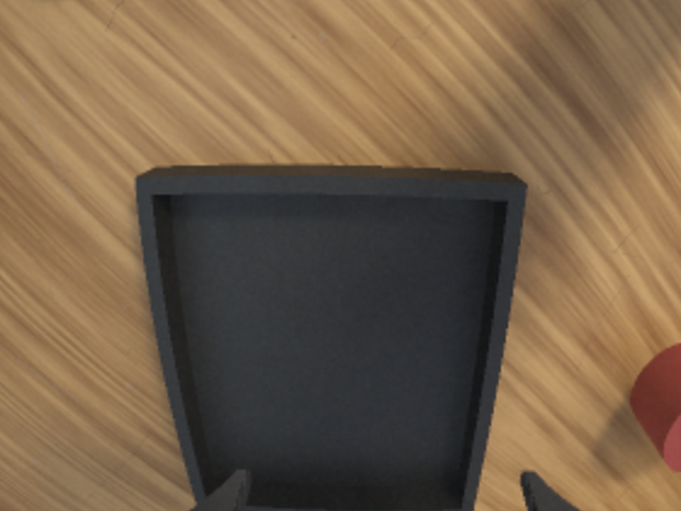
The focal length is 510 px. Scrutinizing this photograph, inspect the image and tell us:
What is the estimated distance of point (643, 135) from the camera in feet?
0.600

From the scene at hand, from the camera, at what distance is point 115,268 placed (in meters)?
0.217

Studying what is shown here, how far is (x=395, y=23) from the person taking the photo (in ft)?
0.578

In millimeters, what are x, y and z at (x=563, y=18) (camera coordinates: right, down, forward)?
(82, -93, 170)

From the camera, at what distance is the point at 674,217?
0.636 feet

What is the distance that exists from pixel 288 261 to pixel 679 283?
0.180 metres

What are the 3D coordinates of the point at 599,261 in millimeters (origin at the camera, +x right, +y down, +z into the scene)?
(112, 2, 203)

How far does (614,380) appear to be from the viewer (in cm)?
22.4

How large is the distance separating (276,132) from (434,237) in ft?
0.243

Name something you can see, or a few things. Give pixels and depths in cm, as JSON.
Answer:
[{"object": "tray", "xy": [331, 329], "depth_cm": 21.8}]

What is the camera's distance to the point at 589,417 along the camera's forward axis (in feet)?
0.763

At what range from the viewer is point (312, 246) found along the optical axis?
205 millimetres

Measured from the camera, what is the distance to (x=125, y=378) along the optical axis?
0.237m
